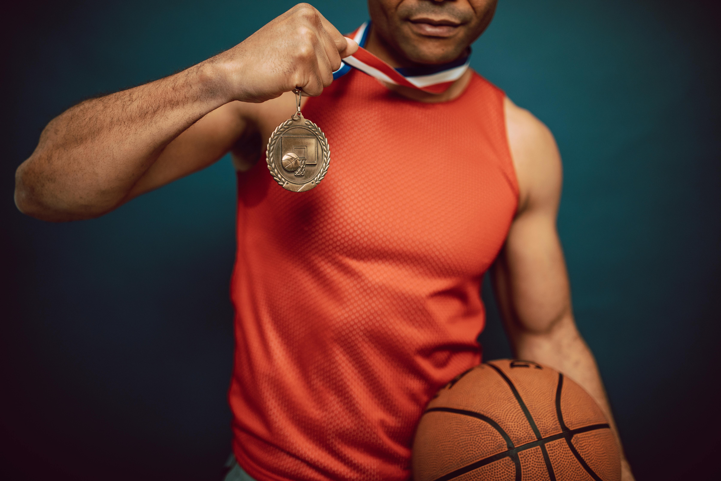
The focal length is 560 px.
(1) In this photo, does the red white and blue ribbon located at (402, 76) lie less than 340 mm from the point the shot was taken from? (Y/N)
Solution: N
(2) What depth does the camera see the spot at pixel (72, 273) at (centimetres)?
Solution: Its depth is about 95.3 cm.
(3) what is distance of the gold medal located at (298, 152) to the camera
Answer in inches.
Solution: 21.4 in, roughly.
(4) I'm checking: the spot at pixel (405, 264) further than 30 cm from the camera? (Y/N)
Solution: Y
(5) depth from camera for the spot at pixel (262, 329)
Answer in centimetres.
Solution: About 67.0 cm.
